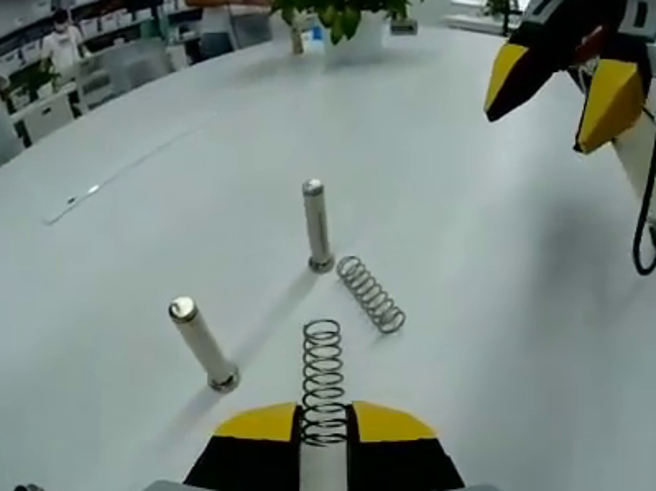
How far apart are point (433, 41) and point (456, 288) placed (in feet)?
3.678

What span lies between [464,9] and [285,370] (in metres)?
5.169

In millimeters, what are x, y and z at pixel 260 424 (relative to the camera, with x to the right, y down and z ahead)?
(-19, 51, 88)

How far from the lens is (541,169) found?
0.971ft

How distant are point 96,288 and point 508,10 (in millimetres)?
2988

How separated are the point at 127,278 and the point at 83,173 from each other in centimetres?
30.1

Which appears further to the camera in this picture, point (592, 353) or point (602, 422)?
point (592, 353)

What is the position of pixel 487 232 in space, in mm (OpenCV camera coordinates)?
(114, -9, 232)

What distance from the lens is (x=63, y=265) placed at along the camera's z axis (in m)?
0.246

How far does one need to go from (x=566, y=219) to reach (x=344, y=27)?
0.601 meters

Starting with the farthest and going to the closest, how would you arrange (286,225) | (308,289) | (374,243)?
1. (286,225)
2. (374,243)
3. (308,289)

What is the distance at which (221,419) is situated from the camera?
0.477ft

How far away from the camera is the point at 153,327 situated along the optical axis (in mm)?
191

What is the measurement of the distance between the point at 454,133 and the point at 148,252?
1.106 ft

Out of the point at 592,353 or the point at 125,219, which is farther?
the point at 125,219

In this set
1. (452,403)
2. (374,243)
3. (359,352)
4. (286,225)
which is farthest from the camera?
(286,225)

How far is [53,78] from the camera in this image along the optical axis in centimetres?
215.5

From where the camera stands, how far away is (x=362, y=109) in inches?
17.73

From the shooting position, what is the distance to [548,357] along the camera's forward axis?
0.151 meters

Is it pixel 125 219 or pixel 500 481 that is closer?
pixel 500 481

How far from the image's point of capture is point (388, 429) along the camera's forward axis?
0.086m

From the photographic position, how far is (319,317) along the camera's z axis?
190mm

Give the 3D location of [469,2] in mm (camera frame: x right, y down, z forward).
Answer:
(1914, -3302, 3588)
